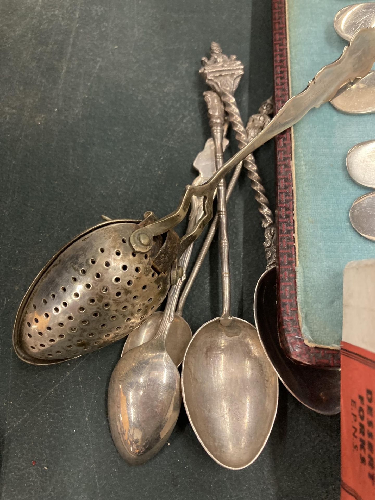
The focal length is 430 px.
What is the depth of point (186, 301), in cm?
17.1
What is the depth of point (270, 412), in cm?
16.0
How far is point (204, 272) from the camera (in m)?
0.171
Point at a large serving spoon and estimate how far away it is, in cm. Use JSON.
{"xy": [229, 364], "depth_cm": 16.6}
